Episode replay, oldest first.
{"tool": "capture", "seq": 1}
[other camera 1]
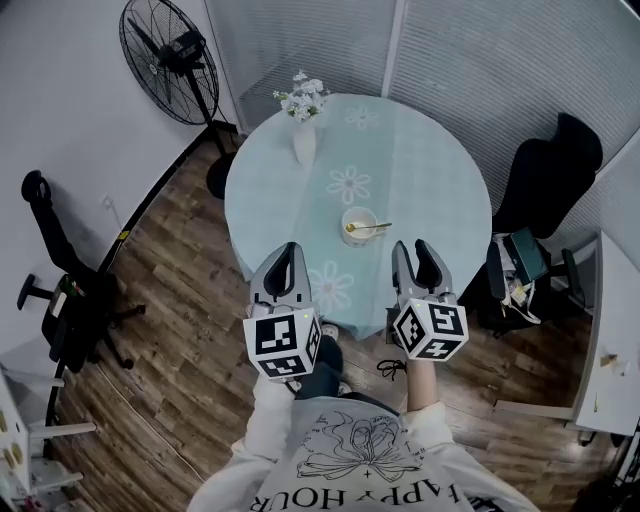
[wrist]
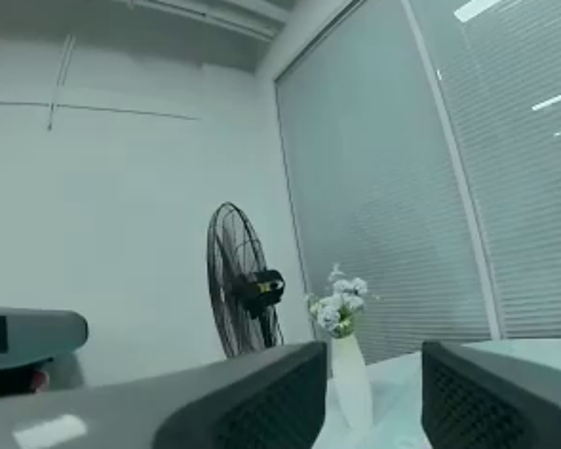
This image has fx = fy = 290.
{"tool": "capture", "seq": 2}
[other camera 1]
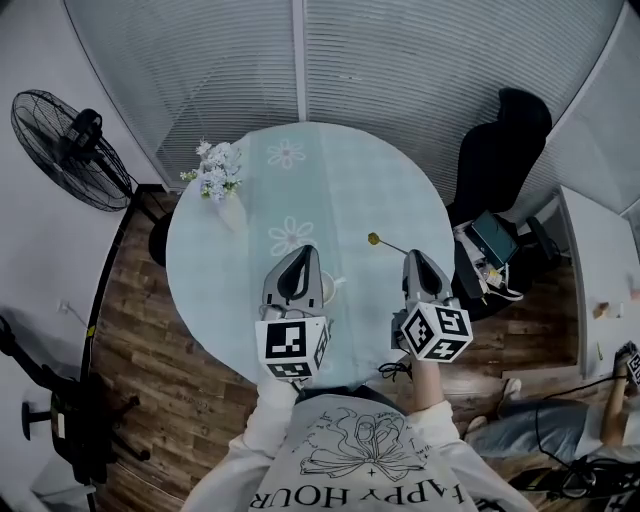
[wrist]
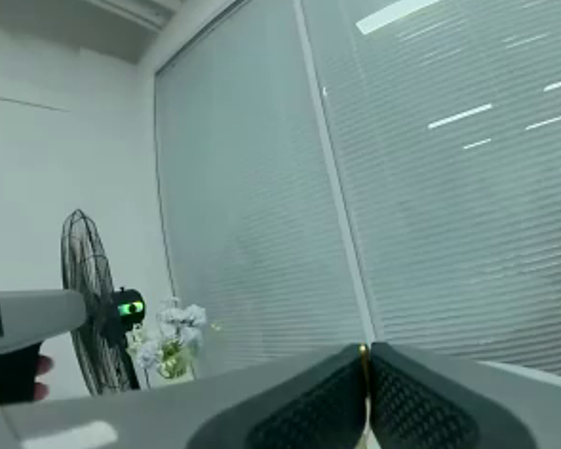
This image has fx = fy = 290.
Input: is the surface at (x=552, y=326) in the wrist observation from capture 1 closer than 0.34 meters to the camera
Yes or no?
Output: No.
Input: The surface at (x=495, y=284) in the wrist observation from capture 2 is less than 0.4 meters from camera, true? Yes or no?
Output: No.
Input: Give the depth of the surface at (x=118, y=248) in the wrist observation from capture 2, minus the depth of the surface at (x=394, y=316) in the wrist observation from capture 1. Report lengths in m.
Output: 0.41 meters.
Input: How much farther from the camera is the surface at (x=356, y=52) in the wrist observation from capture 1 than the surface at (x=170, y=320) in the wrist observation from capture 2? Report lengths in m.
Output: 0.72 meters.
